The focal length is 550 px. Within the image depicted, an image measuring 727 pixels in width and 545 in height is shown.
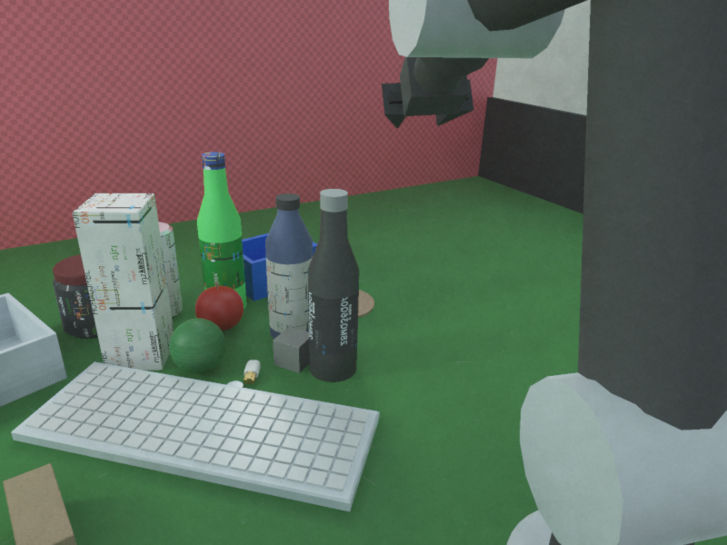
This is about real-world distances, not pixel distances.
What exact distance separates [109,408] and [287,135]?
76.9 cm

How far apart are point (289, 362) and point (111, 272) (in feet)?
0.764

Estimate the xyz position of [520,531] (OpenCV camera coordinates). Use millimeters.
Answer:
(127, 210, 447)

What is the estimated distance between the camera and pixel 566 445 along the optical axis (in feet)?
1.118

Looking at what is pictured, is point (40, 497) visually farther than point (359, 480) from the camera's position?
No

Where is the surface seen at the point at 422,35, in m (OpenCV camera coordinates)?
(0.047, -0.189, 0.443)

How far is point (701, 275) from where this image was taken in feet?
0.972

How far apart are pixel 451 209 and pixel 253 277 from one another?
1.961 feet

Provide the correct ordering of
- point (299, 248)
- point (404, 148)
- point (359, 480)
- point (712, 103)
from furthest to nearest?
1. point (404, 148)
2. point (299, 248)
3. point (359, 480)
4. point (712, 103)

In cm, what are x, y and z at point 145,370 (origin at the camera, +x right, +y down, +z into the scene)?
(-27.0, 12.1, 68.8)

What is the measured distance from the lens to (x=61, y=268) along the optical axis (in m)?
0.726

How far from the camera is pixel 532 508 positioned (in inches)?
20.18

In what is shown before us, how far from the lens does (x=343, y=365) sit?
670 mm

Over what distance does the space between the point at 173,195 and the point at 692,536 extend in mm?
1046

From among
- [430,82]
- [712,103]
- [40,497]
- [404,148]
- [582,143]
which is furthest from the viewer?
[404,148]

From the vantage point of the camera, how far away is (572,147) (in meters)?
1.271

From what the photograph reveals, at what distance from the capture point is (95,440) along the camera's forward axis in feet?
1.822

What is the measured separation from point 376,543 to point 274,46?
38.16 inches

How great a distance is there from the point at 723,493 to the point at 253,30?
1072 mm

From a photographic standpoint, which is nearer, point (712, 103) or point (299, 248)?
point (712, 103)

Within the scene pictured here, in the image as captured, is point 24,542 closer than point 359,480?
Yes

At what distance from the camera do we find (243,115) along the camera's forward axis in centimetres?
114.6

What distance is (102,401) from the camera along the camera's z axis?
607mm
